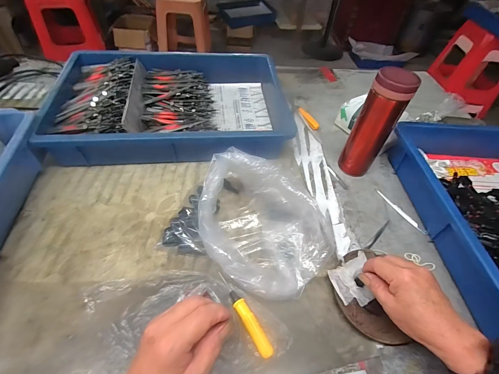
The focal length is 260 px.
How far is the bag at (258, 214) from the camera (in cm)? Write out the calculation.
Endpoints: (263, 158), (264, 298)
Real size ≈ 19.2 cm
Size in pixels = sqrt((264 - 263)^2 + (298 - 158)^2) = 140 px
Distance = focal length * real size / size in pixels = 260 * 19.2 / 140 = 35.7 cm
